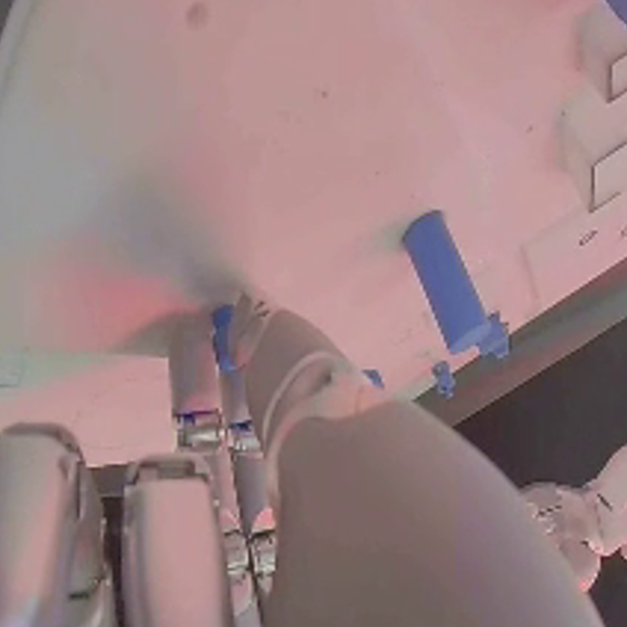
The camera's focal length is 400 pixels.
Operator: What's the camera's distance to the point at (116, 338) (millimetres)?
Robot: 134 millimetres.
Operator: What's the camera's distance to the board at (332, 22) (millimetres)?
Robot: 83 millimetres.
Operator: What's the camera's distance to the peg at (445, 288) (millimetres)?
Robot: 129 millimetres.
